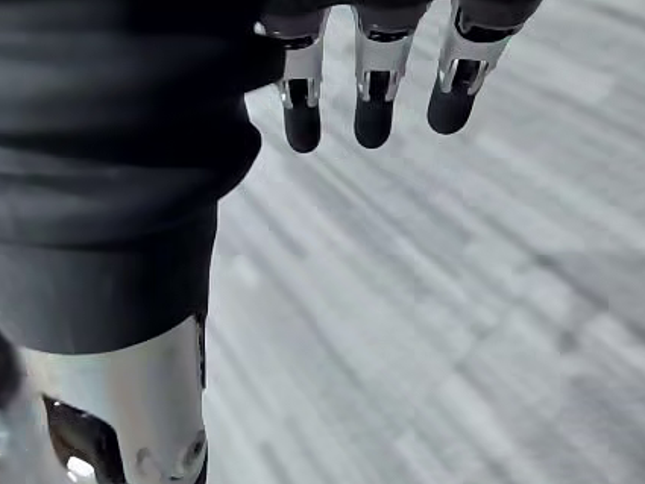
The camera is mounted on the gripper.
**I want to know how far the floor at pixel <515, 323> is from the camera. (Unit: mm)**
587 millimeters.

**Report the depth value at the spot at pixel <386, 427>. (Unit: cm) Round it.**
66 centimeters.

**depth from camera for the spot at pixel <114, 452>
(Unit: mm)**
77 millimeters.

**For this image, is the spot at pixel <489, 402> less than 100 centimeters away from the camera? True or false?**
True.

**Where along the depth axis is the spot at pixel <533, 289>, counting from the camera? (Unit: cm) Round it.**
58 centimeters.

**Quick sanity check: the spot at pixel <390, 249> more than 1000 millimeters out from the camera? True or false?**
False.

